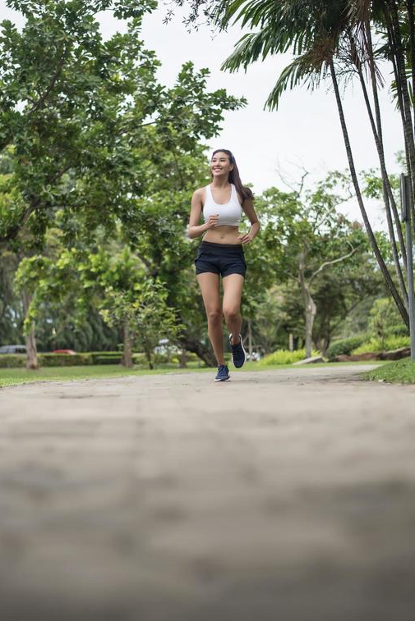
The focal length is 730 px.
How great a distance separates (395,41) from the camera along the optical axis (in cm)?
785

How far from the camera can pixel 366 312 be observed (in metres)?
51.2

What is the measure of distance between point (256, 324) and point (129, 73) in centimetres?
3314

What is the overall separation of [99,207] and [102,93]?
1.96 m

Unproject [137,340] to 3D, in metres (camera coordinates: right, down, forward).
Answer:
(-1.63, 0.69, 16.99)

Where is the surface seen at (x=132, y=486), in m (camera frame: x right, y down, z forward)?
(-0.13, 0.30, 1.23)

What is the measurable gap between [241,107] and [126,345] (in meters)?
18.9

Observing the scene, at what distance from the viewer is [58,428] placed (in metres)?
2.04

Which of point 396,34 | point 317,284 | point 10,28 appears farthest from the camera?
point 317,284

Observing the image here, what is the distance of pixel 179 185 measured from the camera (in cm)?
2192

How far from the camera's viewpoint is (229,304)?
588 cm

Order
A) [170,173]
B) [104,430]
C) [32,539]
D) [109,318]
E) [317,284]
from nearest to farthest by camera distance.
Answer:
[32,539] < [104,430] < [109,318] < [170,173] < [317,284]

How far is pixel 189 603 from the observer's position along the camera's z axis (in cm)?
75

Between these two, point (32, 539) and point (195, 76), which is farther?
point (195, 76)

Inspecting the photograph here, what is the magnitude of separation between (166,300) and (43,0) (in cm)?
983

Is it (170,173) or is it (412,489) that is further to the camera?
(170,173)

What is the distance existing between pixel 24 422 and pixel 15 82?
10.0 m

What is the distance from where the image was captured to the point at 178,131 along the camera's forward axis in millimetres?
12890

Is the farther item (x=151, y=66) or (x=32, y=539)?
(x=151, y=66)

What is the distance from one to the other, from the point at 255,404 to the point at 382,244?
24.1 m

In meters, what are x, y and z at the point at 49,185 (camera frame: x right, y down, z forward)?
(-2.67, -2.11, 12.33)

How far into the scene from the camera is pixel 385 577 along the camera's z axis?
2.69 feet

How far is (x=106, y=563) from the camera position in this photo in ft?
2.77
